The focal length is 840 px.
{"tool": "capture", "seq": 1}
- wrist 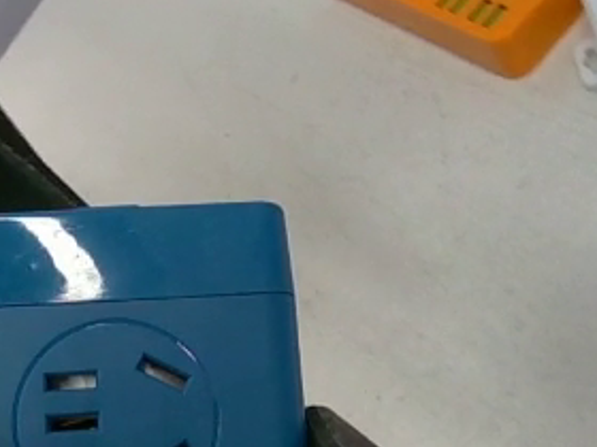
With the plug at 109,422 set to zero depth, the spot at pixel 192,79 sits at 453 mm.
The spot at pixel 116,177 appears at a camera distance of 570 mm.
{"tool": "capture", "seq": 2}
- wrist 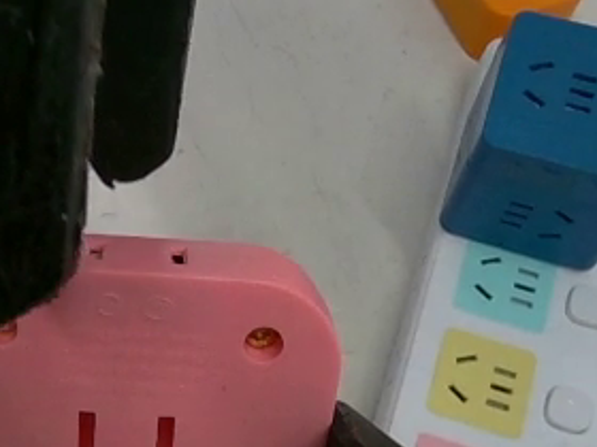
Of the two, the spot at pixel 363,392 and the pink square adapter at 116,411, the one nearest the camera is the pink square adapter at 116,411.
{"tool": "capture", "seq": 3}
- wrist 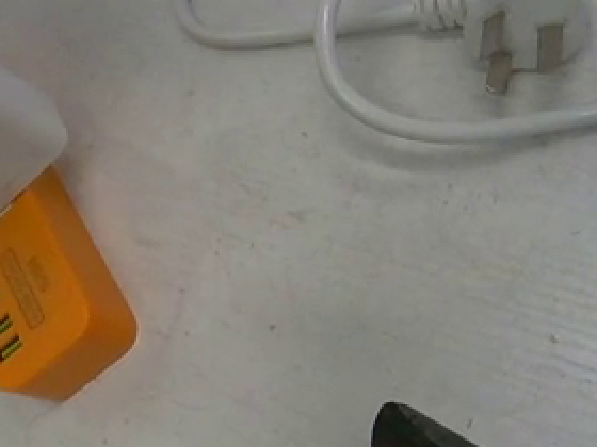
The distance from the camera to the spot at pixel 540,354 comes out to 250 mm.
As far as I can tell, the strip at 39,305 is 284 mm from the camera.
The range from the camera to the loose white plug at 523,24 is 260 mm.
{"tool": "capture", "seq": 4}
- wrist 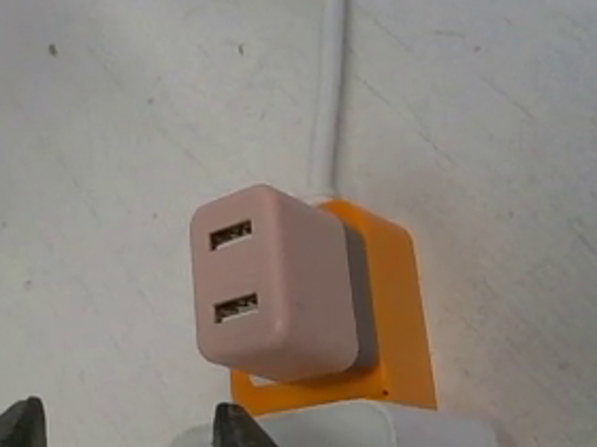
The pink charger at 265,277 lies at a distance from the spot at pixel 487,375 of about 81 mm.
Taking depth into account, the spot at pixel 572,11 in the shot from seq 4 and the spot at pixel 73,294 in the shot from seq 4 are 200 mm apart.
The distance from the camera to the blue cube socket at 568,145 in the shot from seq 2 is 287 mm.
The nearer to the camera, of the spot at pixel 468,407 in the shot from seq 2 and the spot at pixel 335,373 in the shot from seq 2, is the spot at pixel 335,373 in the shot from seq 2.
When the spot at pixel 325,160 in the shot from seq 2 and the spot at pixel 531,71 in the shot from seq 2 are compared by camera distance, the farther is the spot at pixel 325,160 in the shot from seq 2.
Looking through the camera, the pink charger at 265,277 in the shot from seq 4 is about 189 mm away.
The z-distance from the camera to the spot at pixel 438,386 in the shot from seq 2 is 306 mm.
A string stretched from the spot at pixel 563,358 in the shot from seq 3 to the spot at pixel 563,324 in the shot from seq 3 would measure 10 mm.
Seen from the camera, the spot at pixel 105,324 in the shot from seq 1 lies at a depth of 124 mm.
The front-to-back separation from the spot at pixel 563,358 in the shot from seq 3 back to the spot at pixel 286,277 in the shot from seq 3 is 38 mm.
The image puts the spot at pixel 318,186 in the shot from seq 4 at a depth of 274 mm.
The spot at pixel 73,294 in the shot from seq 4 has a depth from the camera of 328 mm.
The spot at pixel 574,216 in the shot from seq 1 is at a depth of 388 mm.
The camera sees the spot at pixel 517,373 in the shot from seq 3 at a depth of 251 mm.
